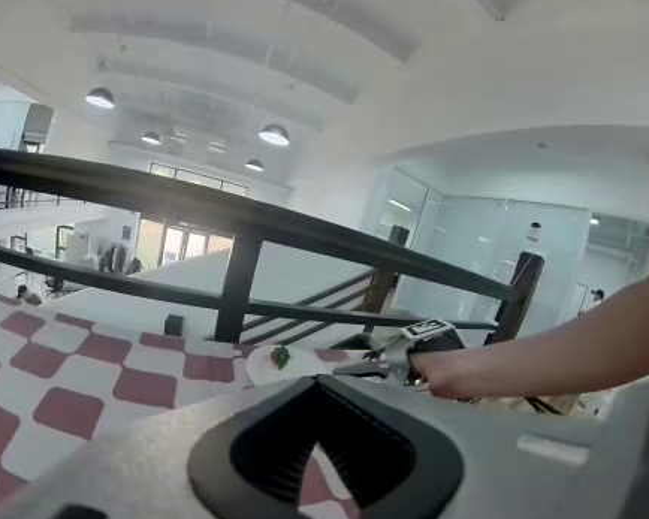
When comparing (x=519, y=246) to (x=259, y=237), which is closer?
(x=259, y=237)

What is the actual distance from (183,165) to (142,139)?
1382 mm

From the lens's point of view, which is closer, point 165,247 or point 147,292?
point 147,292

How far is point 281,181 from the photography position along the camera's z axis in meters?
6.547

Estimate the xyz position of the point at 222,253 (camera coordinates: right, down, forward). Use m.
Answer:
(-0.932, -0.061, 1.952)

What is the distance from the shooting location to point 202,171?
571.0cm

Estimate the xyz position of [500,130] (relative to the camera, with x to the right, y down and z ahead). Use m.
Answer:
(1.512, -1.112, 1.557)

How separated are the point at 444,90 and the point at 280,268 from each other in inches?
106.66

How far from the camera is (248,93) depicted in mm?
4276

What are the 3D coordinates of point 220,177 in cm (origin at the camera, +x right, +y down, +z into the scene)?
(-293.9, -239.1, 594.4)

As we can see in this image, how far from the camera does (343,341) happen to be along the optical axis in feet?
8.524

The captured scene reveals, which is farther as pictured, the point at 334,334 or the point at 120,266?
the point at 120,266

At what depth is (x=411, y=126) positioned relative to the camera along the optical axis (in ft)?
8.404

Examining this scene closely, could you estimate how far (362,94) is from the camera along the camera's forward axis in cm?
380.0

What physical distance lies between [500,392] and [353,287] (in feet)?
8.066

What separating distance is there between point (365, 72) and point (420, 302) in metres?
4.427

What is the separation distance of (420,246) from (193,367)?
4.829m

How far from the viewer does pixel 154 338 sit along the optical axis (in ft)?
1.180

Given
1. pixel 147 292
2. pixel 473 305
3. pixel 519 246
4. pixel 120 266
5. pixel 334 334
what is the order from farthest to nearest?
1. pixel 120 266
2. pixel 473 305
3. pixel 519 246
4. pixel 334 334
5. pixel 147 292

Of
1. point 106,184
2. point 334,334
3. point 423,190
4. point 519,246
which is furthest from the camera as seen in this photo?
point 423,190

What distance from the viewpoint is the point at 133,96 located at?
154.38 inches

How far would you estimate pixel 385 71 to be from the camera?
317.2cm

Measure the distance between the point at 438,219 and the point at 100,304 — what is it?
5.539 metres
